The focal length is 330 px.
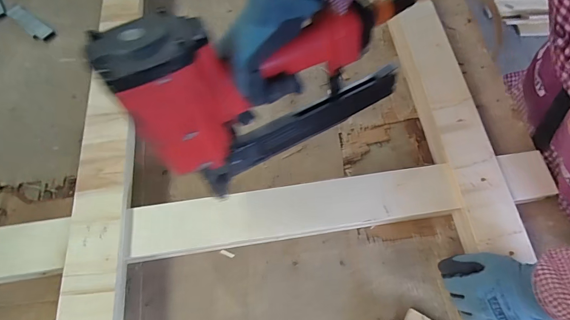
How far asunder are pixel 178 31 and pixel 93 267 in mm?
350

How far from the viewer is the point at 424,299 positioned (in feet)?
1.541

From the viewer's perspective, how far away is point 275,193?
0.492 m

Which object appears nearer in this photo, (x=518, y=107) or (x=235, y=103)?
(x=235, y=103)

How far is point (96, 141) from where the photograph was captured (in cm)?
51.9

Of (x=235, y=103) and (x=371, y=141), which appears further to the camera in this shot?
(x=371, y=141)

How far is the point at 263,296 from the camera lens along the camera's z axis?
480 mm

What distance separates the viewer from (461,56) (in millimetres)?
646

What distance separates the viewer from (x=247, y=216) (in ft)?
1.569

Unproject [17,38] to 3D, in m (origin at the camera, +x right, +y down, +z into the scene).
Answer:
(-0.539, -0.247, 0.682)

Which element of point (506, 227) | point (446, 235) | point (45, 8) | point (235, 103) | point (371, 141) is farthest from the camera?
point (45, 8)

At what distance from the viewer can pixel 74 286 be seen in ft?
1.453

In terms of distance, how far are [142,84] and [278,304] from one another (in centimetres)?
35.8

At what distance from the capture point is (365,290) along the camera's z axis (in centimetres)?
47.6

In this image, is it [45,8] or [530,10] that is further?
[530,10]

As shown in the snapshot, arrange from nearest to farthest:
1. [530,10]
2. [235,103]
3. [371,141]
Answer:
[235,103] → [371,141] → [530,10]

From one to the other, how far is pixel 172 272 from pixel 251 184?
6.85 inches

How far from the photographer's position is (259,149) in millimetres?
424

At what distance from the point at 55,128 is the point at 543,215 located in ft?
2.724

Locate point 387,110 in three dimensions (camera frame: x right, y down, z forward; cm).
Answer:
(18.9, -9.0, 59.2)

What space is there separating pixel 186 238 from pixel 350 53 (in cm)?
33.0

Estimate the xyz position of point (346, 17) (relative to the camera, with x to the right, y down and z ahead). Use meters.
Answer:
(0.062, -0.142, 0.322)

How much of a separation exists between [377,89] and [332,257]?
256mm
